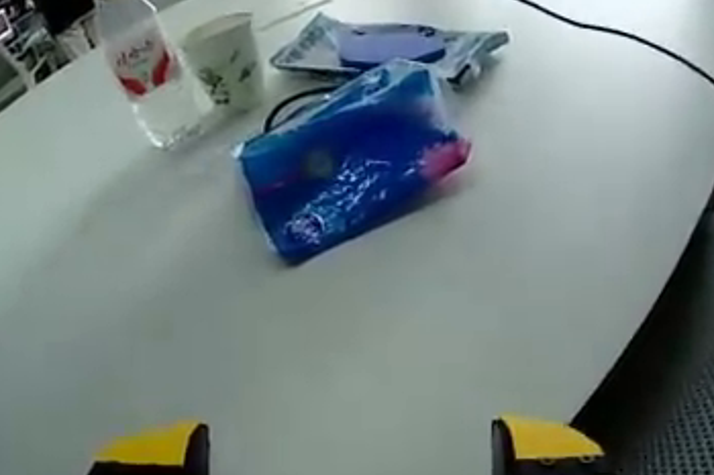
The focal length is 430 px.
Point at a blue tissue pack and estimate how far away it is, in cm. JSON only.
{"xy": [333, 47], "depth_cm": 42.3}
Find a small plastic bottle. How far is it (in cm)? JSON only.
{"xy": [143, 62], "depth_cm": 29.5}
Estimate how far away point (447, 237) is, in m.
0.226
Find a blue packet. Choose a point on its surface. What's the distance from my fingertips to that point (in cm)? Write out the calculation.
Where the fingertips would meet: pixel (341, 401), depth ≈ 12.4 cm
Blue packet: pixel (333, 174), depth ≈ 25.5 cm
Ahead = object depth − fingertip depth = 25.5 − 12.4 = 13.1 cm
Right of the fingertips ≈ -0.7 cm
Down from the fingertips ≈ -8.7 cm
Distance = √(ahead² + right² + down²) = √(13.1² + (-0.7)² + (-8.7)²) = 15.7 cm
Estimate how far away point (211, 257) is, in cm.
25.5
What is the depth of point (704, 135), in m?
0.236
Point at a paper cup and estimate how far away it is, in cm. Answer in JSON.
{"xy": [221, 51], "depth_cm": 33.1}
